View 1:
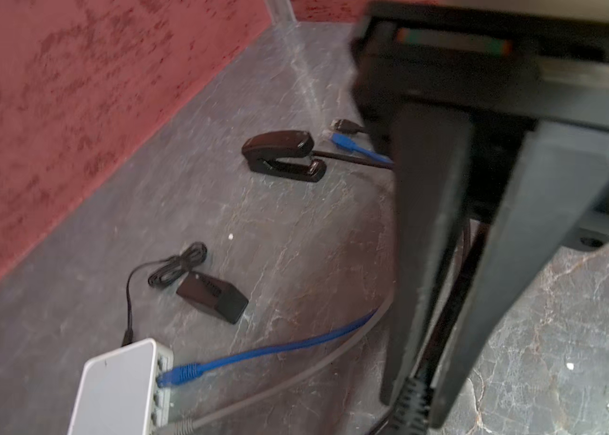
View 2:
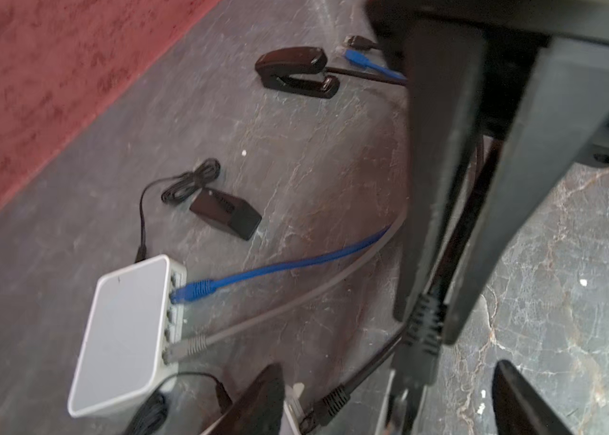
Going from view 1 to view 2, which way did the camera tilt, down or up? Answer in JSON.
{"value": "down"}
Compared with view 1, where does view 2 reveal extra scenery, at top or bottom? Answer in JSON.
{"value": "bottom"}
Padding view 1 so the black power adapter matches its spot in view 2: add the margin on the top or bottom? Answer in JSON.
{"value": "bottom"}
